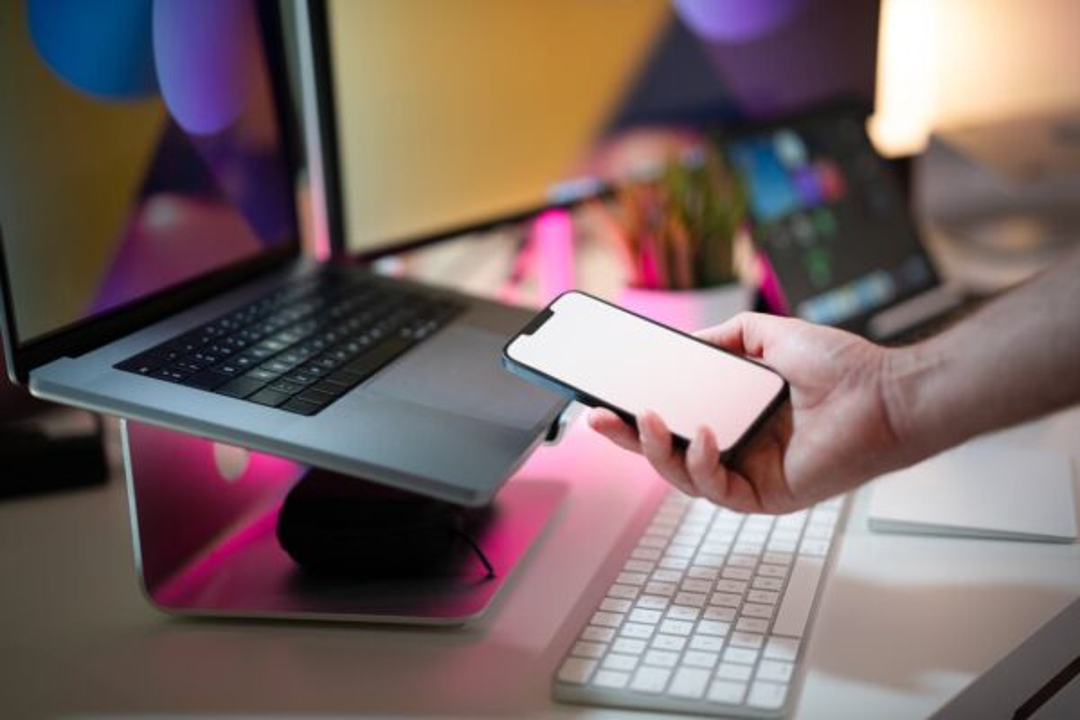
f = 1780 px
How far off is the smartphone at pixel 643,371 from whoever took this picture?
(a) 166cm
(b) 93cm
b
